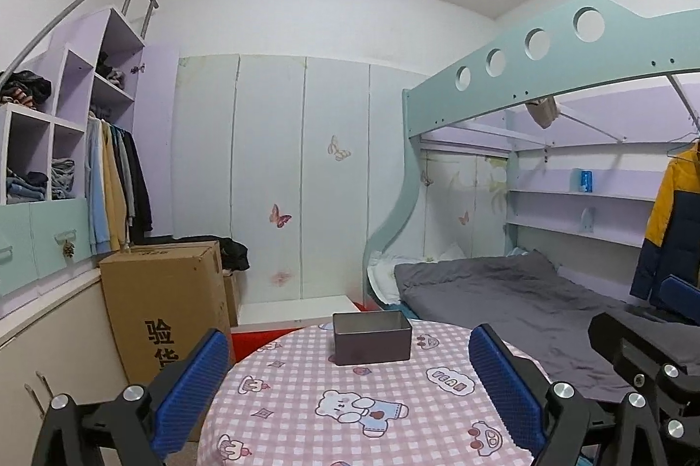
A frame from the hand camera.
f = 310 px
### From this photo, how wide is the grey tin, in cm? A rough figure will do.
14 cm

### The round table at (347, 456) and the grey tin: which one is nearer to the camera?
The round table

